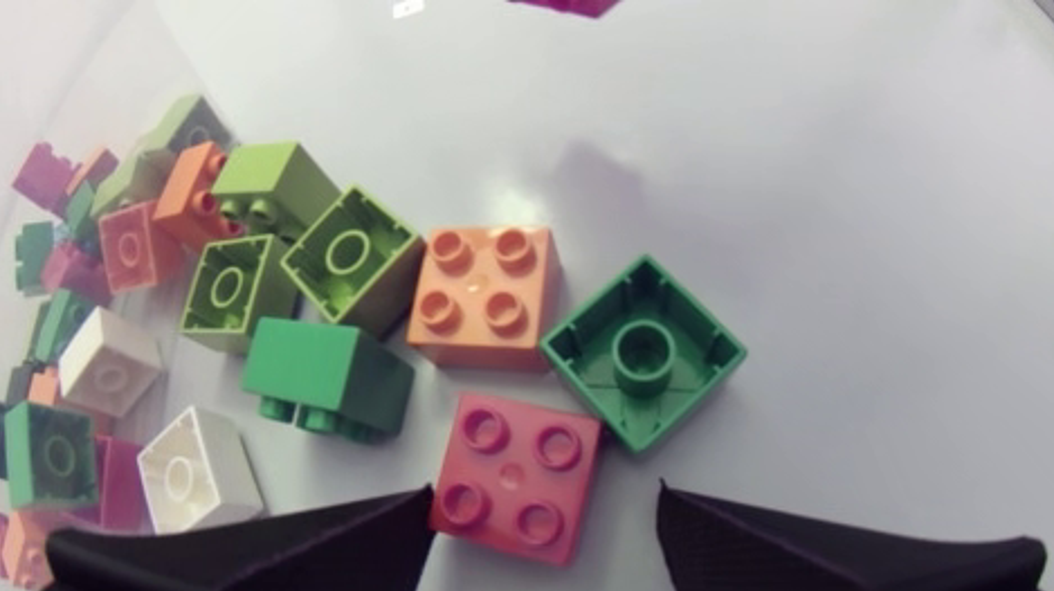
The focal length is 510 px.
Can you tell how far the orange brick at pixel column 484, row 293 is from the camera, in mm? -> 118 mm
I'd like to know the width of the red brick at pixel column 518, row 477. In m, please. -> 0.032 m
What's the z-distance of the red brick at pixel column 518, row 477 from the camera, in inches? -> 4.1 in
